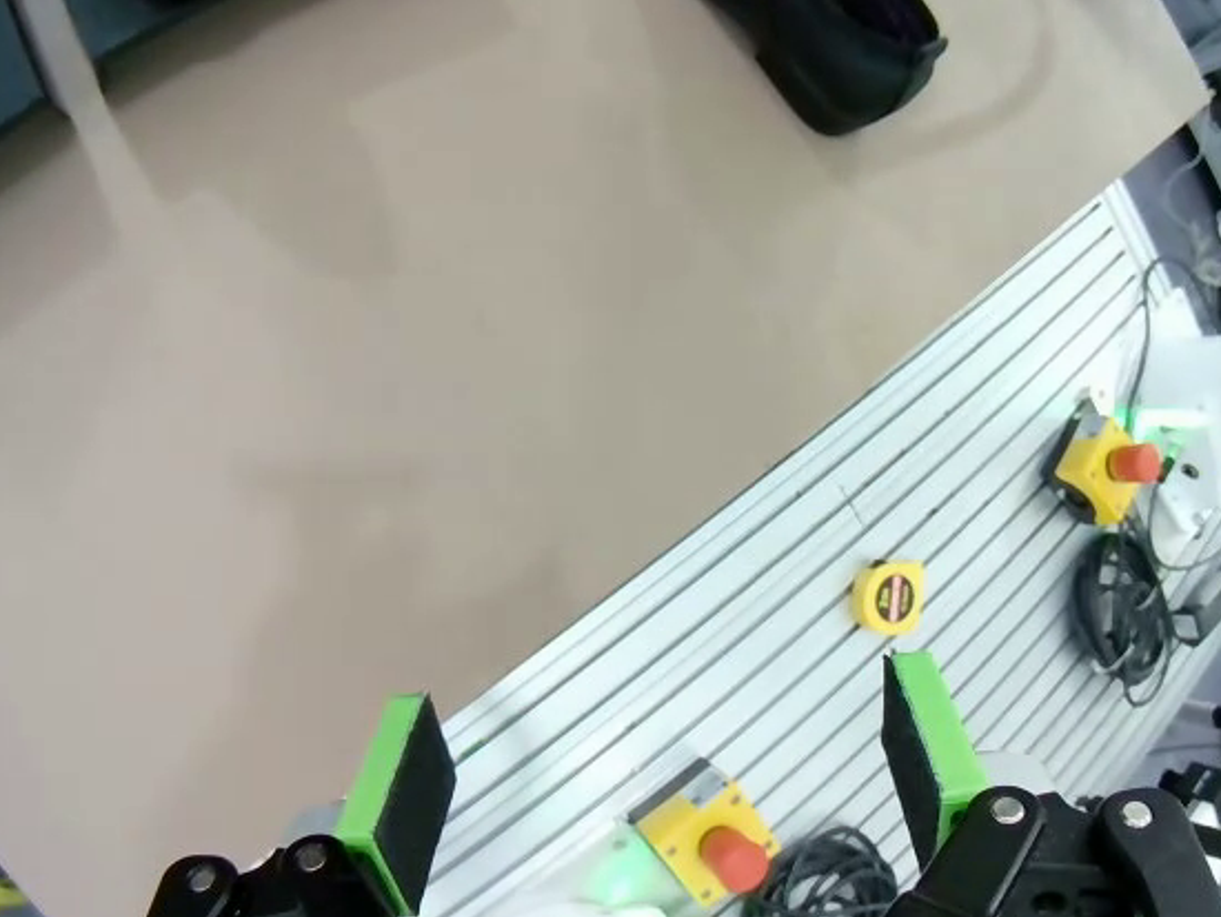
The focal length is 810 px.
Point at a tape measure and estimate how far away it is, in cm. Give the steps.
Pixel: (886, 591)
Endpoints: (888, 562), (888, 636)
Span in pixels = 636 - 562 = 74 px
True span ~ 5.9 cm
Distance from the camera = focal length * true span / span in pixels = 810 * 5.9 / 74 = 64.6 cm
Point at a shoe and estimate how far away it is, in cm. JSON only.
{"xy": [842, 29], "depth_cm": 39.1}
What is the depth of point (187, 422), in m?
0.35
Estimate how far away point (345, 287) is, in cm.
37.5
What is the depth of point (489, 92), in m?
0.40
